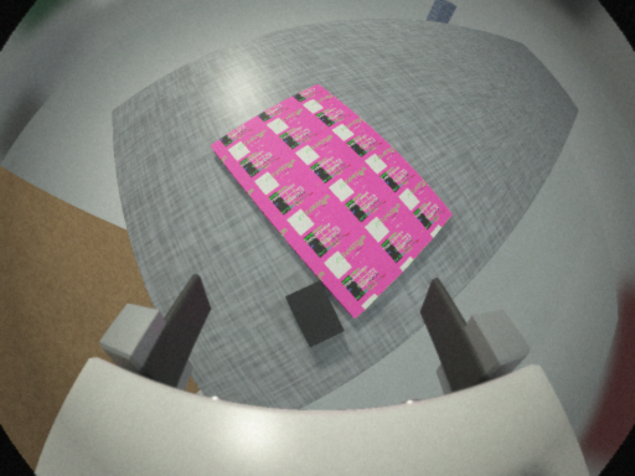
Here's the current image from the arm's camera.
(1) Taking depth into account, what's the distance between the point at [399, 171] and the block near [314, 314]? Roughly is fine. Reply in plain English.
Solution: My estimate is 18 cm.
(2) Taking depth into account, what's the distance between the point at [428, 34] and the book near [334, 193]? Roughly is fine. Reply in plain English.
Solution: My estimate is 57 cm.
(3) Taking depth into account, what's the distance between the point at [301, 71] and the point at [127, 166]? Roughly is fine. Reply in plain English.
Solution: My estimate is 29 cm.
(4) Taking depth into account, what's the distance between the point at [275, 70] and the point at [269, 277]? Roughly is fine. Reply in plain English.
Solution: My estimate is 31 cm.
